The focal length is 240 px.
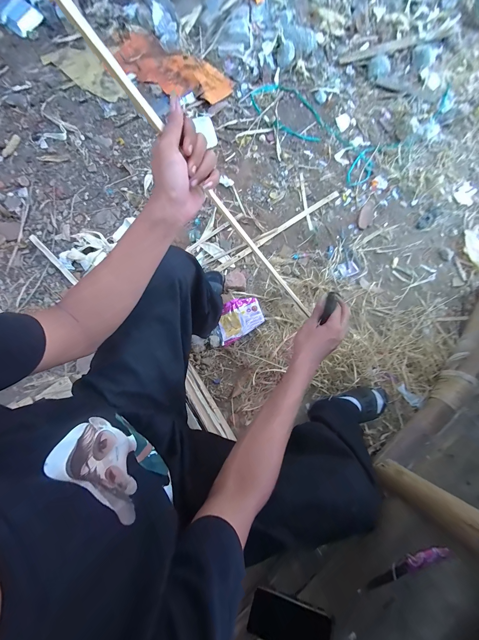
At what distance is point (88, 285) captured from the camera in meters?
0.348

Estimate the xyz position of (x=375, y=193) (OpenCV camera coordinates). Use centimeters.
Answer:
(59.2, -54.9, 106.3)

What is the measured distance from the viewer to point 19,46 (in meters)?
1.254

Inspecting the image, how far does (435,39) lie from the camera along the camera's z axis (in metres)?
1.202

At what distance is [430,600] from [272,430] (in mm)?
592

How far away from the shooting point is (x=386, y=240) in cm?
100.8

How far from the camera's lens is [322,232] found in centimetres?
102.1

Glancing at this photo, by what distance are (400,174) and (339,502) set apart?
1264mm

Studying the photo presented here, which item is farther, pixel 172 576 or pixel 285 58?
pixel 285 58

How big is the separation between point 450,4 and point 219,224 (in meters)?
1.656

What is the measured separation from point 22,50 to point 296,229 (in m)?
1.711

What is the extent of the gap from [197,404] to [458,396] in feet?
2.181

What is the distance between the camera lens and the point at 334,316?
439 millimetres

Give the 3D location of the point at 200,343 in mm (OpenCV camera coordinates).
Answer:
(-143, 84, 891)

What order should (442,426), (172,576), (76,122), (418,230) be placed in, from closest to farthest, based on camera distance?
1. (172,576)
2. (442,426)
3. (418,230)
4. (76,122)

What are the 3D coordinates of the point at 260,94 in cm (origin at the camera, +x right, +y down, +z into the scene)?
(10.2, -110.7, 119.6)

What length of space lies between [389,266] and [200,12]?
5.130ft

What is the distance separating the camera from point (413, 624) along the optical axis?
20.28 inches

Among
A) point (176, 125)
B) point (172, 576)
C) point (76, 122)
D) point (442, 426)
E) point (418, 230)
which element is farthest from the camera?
point (76, 122)

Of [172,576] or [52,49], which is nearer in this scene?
[172,576]

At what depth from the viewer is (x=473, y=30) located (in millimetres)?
1204

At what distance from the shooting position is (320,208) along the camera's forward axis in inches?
41.48

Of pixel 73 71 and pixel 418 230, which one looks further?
pixel 73 71
